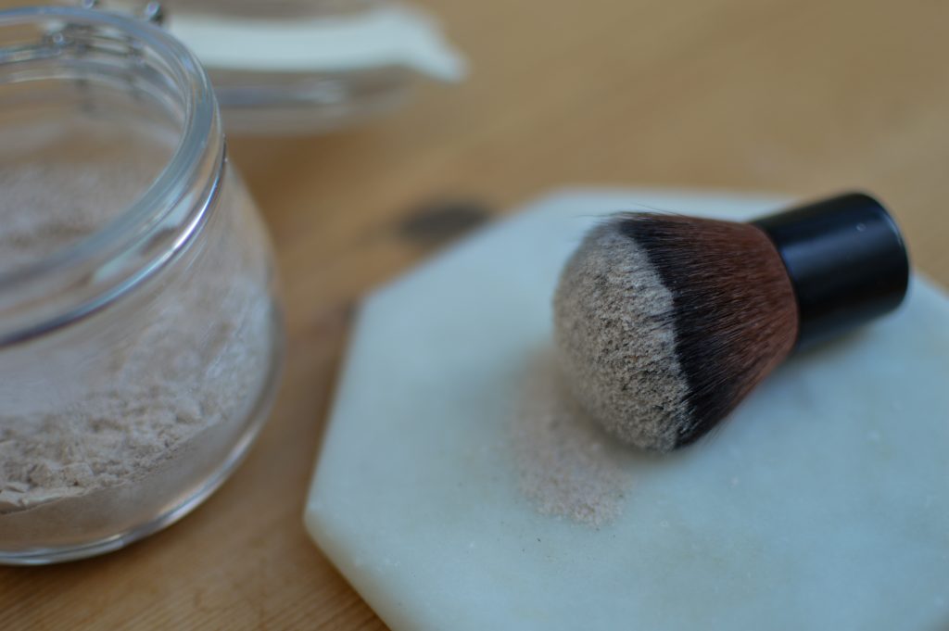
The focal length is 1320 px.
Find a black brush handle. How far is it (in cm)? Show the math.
Location: (841, 263)
Endpoints: (822, 200), (858, 325)
Size in the image = √((858 - 822)² + (325 - 200)²) = 130 px
Physical size ≈ 2.4 cm
Distance from the camera = focal length · physical size / size in the image = 1320 · 2.4 / 130 = 24.4 cm
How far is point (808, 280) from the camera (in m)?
0.238
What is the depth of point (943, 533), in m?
0.227
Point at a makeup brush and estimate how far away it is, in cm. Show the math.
Location: (714, 308)
Endpoints: (563, 364), (902, 239)
Size in the image = √((902 - 563)² + (364 - 239)²) = 361 px
Physical size ≈ 6.3 cm
Distance from the camera = focal length · physical size / size in the image = 1320 · 6.3 / 361 = 23.0 cm
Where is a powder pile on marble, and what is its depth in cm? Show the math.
Location: (564, 450)
Endpoints: (528, 369), (597, 524)
Size in the image = √((597 - 528)² + (524 - 369)²) = 170 px
Physical size ≈ 3.1 cm
Distance from the camera = focal length · physical size / size in the image = 1320 · 3.1 / 170 = 24.1 cm
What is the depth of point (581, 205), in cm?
29.2
